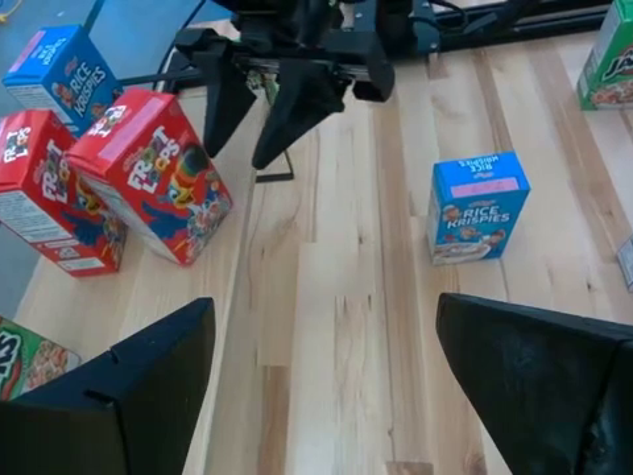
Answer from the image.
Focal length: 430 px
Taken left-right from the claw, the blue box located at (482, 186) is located 0.158 metres to the right.
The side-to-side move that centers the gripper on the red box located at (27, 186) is 0.177 metres to the left.
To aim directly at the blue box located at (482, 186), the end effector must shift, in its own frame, down.
